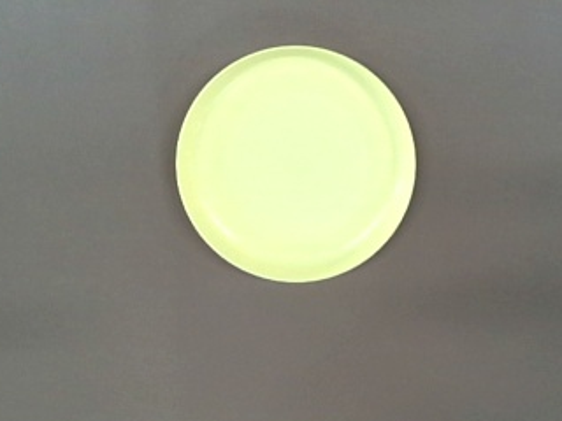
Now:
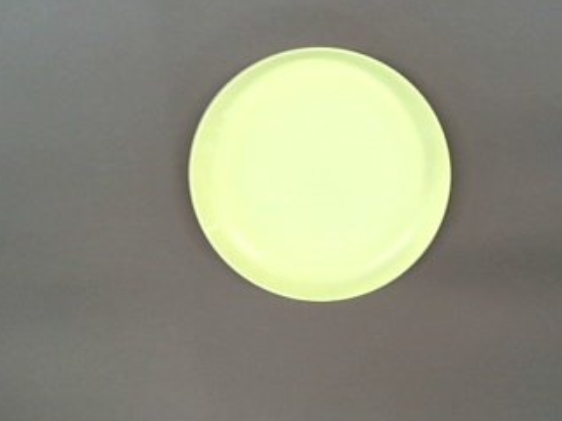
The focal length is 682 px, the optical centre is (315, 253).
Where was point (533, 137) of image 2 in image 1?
[490, 136]
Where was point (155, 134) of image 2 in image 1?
[144, 121]
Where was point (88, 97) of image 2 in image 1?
[83, 85]
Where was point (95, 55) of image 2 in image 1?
[92, 45]
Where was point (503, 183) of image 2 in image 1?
[463, 177]
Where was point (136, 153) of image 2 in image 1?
[125, 139]
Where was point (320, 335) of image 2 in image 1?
[292, 318]
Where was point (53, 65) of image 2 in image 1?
[51, 54]
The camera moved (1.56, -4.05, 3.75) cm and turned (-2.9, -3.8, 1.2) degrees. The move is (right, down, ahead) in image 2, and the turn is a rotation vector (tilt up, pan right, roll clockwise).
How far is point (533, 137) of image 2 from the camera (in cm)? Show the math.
Match in image 1: (490, 136)
Lens distortion: small
Corrected for the turn = (490, 136) rotated by (2.9, 3.8, -1.2) degrees = (538, 93)
Parallax in y = 93 − 137 = -44 px
Pixels from centre = 93 − 253 = -160 px
Depth = (focal length × move down − pixels from centre × move ahead) ÷ parallax = (682 × (-4.05) − (-160) × 3.75) ÷ (-44) = (-2762.1 − (-600)) ÷ (-44) = -2162.1 ÷ (-44) = 49.1 cm
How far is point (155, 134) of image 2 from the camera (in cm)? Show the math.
Match in image 1: (144, 121)
Lens distortion: small
Corrected for the turn = (144, 121) rotated by (2.9, 3.8, -1.2) degrees = (187, 90)
Parallax in y = 90 − 134 = -44 px
Pixels from centre = 90 − 253 = -163 px
Depth = (focal length × move down − pixels from centre × move ahead) ÷ parallax = (682 × (-4.05) − (-163) × 3.75) ÷ (-44) = (-2762.1 − (-611.25)) ÷ (-44) = -2150.85 ÷ (-44) = 48.9 cm
